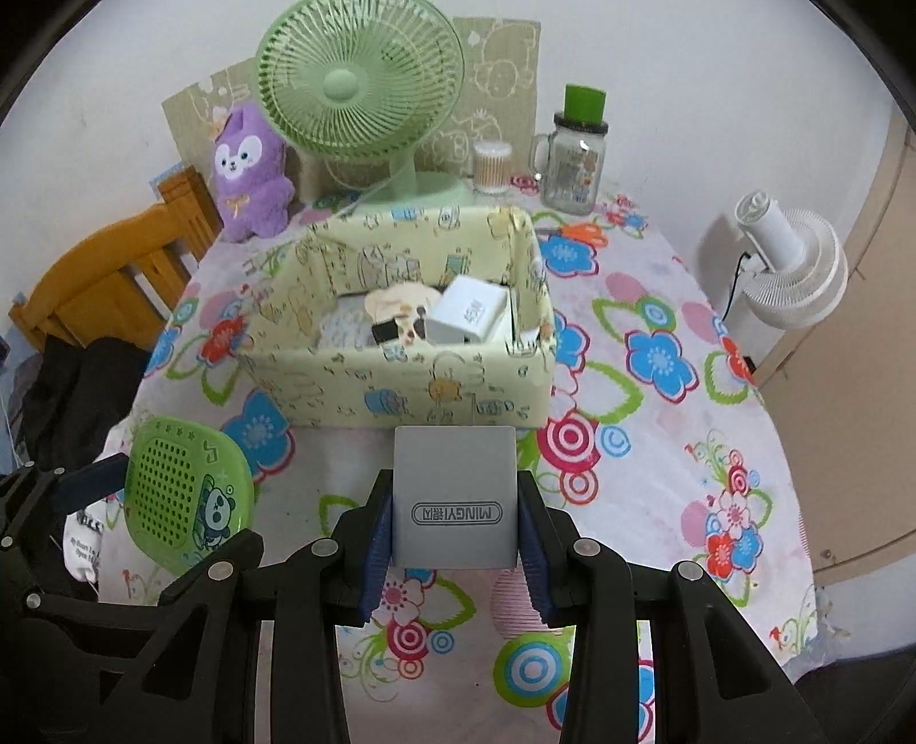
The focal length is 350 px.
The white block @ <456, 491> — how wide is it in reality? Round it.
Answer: About 4cm across.
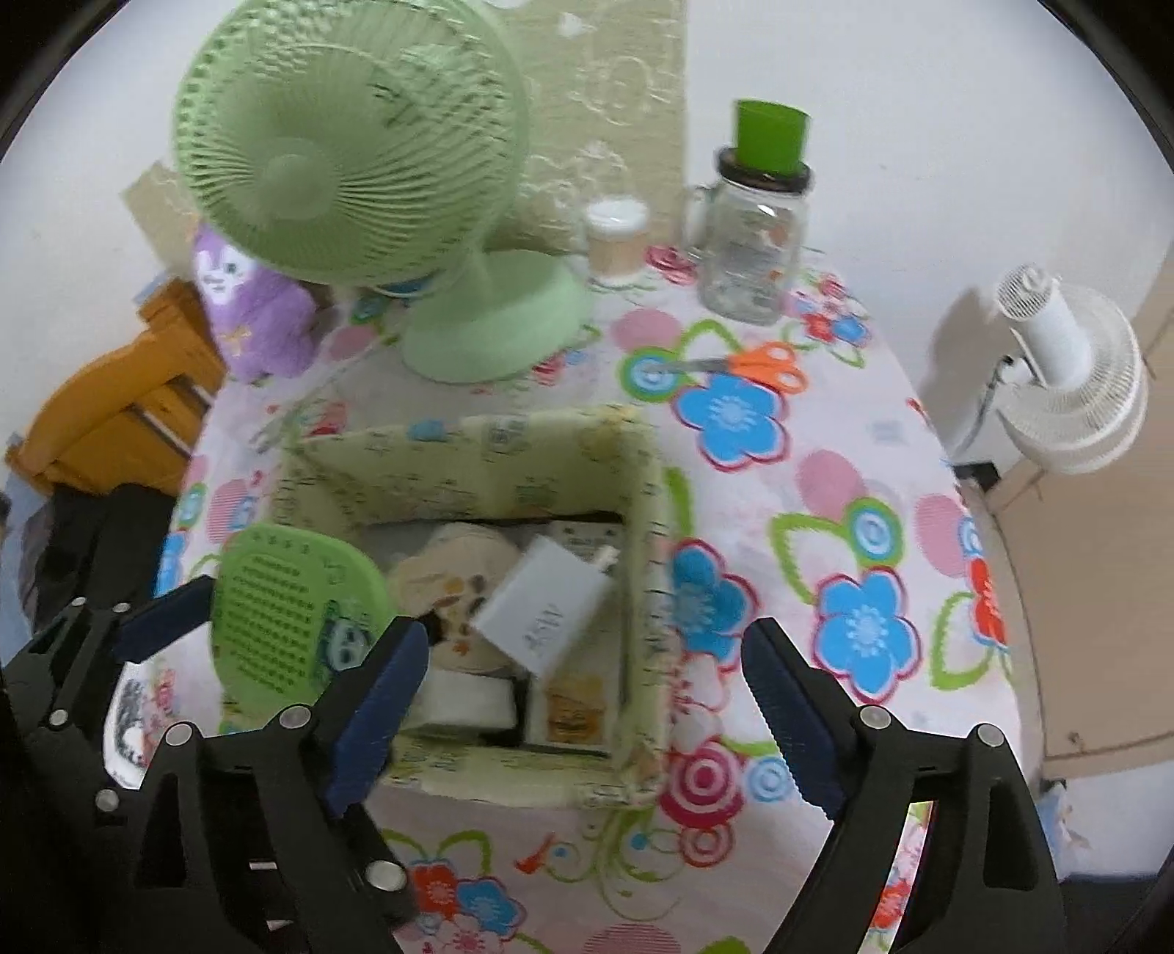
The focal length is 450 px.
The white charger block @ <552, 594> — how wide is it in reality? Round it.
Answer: About 6cm across.
